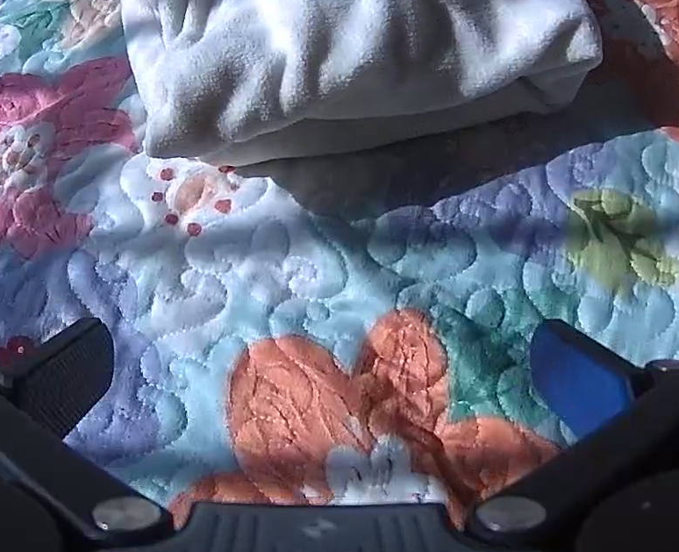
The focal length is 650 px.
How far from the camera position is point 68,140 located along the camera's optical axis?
365mm

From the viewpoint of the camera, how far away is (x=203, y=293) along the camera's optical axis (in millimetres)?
328

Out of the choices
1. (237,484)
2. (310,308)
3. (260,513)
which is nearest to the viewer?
(260,513)

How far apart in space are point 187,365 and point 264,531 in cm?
25.8

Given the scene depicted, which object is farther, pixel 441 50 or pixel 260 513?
pixel 441 50

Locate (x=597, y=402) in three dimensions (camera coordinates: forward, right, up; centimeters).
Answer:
(11.2, 4.7, -2.4)

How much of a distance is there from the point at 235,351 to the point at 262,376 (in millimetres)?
18

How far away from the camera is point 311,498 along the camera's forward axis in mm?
283

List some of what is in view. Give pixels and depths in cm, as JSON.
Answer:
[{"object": "flowered quilt", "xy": [396, 297], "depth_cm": 32.0}]

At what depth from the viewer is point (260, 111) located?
28.7 centimetres

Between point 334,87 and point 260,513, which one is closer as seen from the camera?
point 260,513

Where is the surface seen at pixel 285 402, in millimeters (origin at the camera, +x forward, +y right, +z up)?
(301, -25, -59)

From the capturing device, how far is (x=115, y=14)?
16.41 inches

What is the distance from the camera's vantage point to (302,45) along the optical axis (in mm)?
289

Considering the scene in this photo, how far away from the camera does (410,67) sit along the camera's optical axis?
0.300 meters

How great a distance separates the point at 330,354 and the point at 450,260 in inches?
3.05

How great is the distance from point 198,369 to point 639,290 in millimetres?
225

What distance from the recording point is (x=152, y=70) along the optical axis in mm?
328
